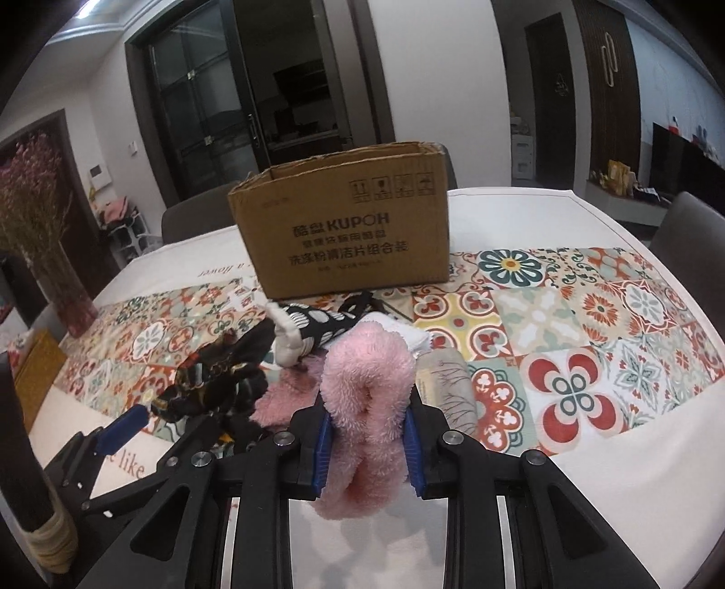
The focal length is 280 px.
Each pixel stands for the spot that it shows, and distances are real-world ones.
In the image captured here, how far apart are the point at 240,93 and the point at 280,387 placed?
1.680m

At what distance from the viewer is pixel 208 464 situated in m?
0.060

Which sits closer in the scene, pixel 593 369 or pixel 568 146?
pixel 593 369

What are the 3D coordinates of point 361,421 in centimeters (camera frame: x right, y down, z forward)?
(-0.2, 3.9, 9.5)

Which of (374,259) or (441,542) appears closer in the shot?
(441,542)

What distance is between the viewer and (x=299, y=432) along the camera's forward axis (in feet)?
0.270

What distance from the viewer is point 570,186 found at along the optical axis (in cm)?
203.7

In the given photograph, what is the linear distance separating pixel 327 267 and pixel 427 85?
4.093ft

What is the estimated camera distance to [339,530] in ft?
0.478

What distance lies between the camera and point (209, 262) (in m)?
0.529

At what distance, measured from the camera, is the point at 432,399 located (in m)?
0.193

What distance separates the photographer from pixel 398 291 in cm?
32.9

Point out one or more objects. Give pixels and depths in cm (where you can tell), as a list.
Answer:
- black patterned scarf (218, 381): 20.2 cm
- folded pink fluffy cloth (363, 408): 9.6 cm
- greyish cloth (449, 385): 19.2 cm
- black-and-white dotted sock (317, 324): 21.9 cm
- open cardboard box (345, 236): 28.8 cm
- yellow box (36, 376)

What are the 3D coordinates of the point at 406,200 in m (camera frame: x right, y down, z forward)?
(0.039, -0.110, 0.259)

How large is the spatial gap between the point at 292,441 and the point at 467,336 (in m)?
0.218

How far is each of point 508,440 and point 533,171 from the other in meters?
3.744

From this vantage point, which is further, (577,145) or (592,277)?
(577,145)

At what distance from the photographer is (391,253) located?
300 mm
